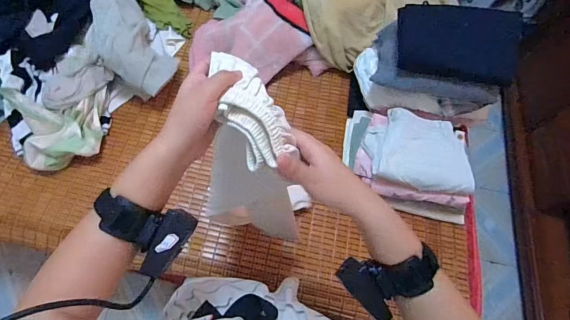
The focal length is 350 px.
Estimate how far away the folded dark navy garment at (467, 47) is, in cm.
86.7
